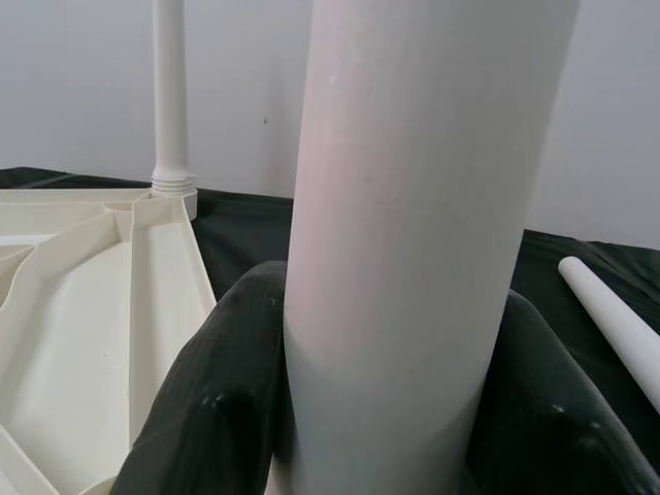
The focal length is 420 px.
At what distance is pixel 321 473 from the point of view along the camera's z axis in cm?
6.2

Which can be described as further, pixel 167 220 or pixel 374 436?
pixel 167 220

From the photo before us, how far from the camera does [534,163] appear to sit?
5.8cm

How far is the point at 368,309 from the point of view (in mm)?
55

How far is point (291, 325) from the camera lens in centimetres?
6.3

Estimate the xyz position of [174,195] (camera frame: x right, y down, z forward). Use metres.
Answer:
(-0.162, -0.049, 0.433)

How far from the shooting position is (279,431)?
66 millimetres

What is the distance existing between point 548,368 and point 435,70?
42mm

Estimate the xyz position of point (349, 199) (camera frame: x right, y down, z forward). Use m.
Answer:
(0.003, -0.006, 0.055)

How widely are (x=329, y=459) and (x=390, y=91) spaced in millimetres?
52

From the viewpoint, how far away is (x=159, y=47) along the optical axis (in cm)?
38.9

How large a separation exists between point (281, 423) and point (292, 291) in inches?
0.85

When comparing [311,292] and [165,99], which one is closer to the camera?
[311,292]

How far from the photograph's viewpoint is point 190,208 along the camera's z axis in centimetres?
46.1

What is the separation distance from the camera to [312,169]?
5.9cm

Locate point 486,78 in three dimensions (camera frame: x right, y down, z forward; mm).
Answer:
(20, -20, 51)

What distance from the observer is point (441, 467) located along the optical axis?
2.45 inches

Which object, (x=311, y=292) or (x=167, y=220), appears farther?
(x=167, y=220)

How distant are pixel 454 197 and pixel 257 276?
3.7 cm
